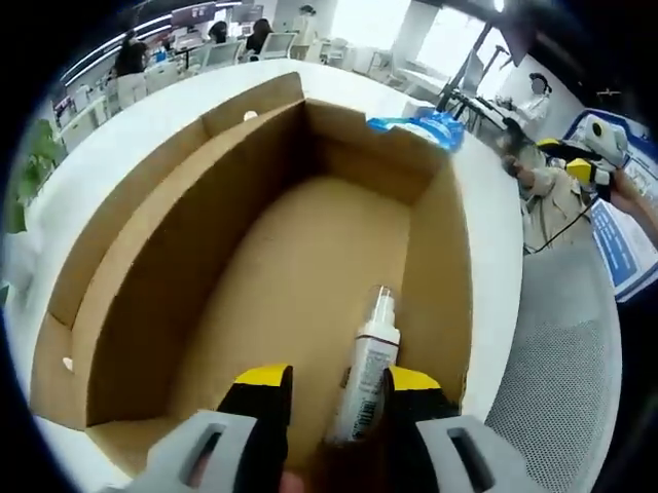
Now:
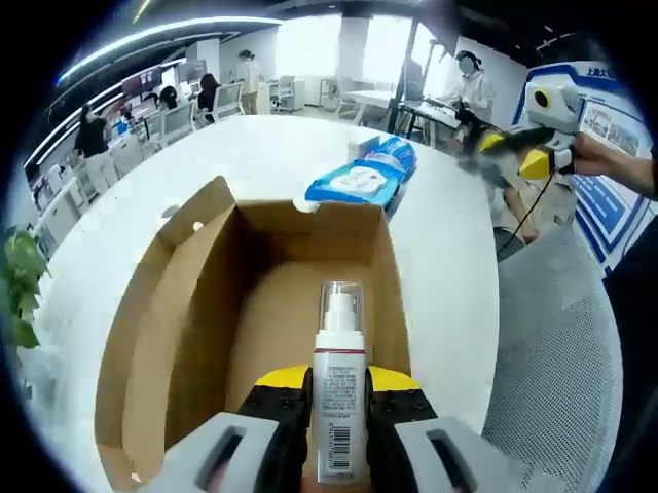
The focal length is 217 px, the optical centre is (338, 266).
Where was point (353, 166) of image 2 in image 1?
[407, 122]
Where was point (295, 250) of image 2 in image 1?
[344, 168]
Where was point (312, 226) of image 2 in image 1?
[372, 148]
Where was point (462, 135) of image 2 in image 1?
[502, 141]
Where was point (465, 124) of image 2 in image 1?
[509, 132]
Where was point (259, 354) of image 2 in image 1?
[280, 263]
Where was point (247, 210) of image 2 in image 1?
[313, 108]
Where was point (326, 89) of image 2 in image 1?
[377, 62]
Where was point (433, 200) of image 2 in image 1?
[474, 180]
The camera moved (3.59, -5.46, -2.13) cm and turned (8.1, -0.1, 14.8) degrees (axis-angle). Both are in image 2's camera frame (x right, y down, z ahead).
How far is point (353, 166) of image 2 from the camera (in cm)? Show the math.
Match in image 1: (407, 122)
Lens distortion: too large to triangulate
Depth by eye ≈ 37.4 cm
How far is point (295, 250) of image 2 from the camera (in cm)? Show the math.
Match in image 1: (344, 168)
Lens distortion: too large to triangulate
Depth by eye ≈ 25.3 cm
